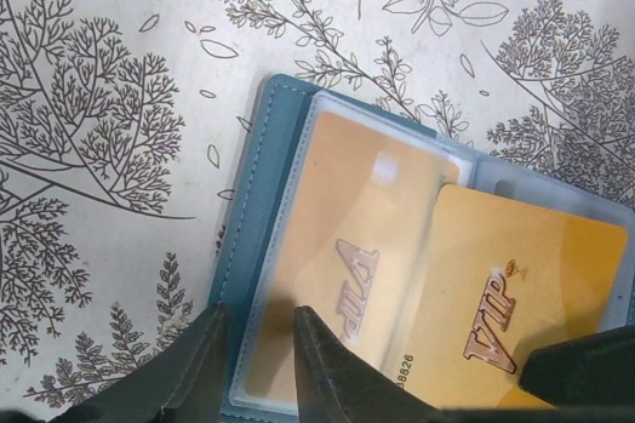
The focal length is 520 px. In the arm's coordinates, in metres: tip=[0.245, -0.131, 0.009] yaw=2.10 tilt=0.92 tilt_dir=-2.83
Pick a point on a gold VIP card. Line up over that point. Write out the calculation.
Gold VIP card: at (371, 178)
Going straight down, the gripper lands at: (258, 315)
Gap right in the image ≈ 0.034 m
Gap up in the image ≈ 0.040 m
Image right, in the arm's axes = (cos(yaw), sin(yaw)) = (cos(2.10), sin(2.10)) = (-0.505, 0.863)
Image up, in the arm's axes = (-sin(yaw), cos(yaw)) = (-0.863, -0.505)
Move = gap right × image right + gap up × image up = 0.034 × (-0.505, 0.863) + 0.040 × (-0.863, -0.505) = (-0.052, 0.009) m
Target = tip + move = (0.245, -0.131) + (-0.052, 0.009) = (0.193, -0.122) m
Length of the move = √((-0.052)² + 0.009²) = 0.053 m
Lined up already (within 0.02 m)? 0.053 ≥ 0.02, so no
